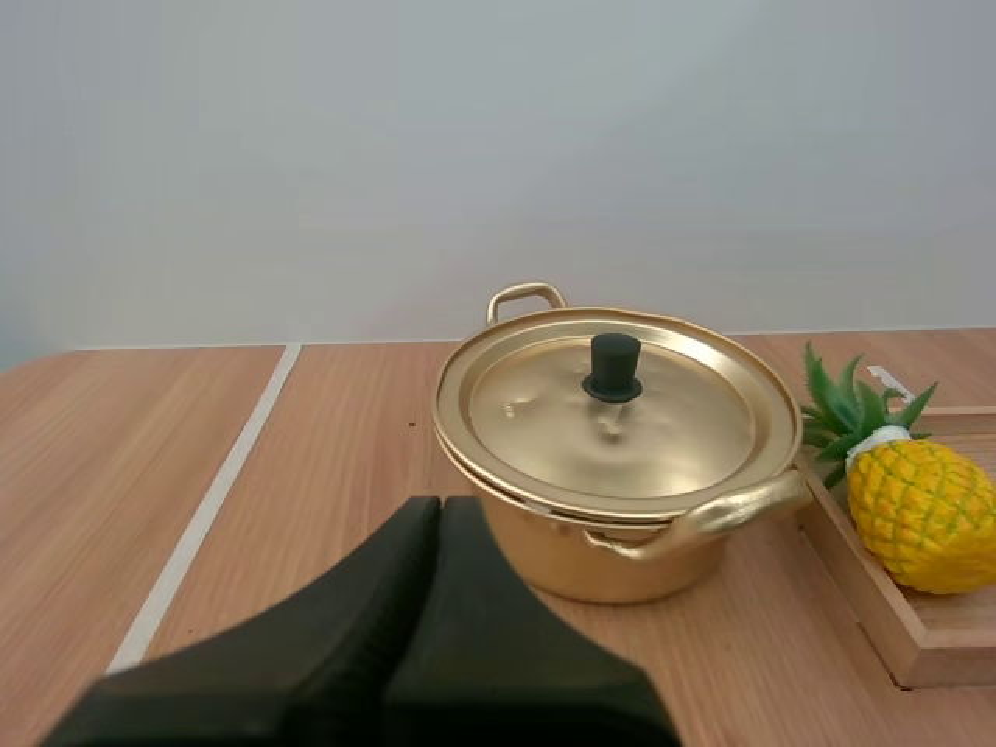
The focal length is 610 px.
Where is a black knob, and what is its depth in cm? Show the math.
Location: (610, 382)
Endpoints: (612, 333), (612, 402)
Size in the image = 402 − 333 = 69 px
Actual size ≈ 3.2 cm
Distance from the camera = focal length × actual size ÷ size in the image = 610 × 3.2 ÷ 69 = 28.3 cm
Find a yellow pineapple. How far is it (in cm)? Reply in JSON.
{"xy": [922, 501], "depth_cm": 24.4}
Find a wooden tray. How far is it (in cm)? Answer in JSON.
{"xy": [936, 641], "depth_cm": 22.9}
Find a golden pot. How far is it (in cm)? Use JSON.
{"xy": [617, 436], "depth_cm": 25.9}
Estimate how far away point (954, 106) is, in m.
0.419
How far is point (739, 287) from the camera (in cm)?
48.4
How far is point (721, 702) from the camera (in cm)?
23.3
